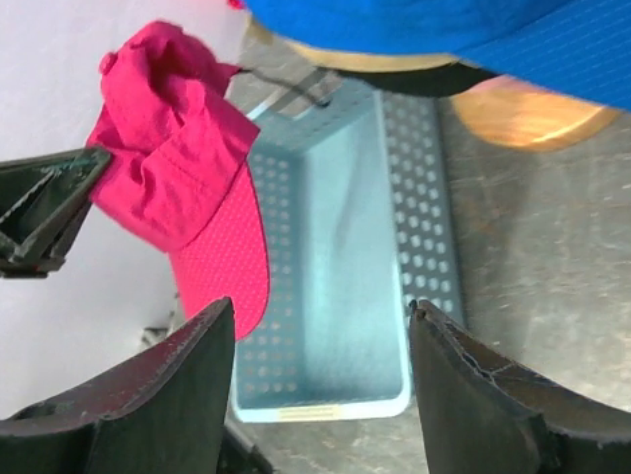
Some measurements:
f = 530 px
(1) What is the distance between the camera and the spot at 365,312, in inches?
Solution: 18.6 in.
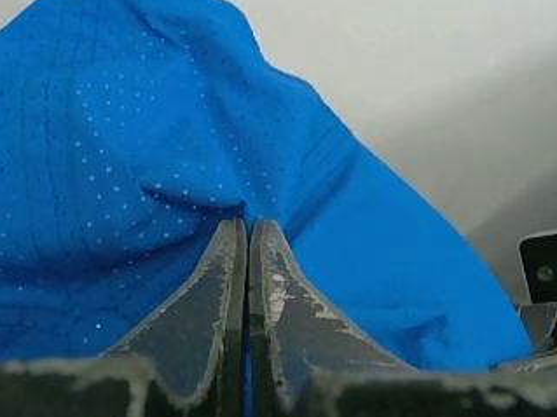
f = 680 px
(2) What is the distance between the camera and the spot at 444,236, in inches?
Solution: 8.6 in.
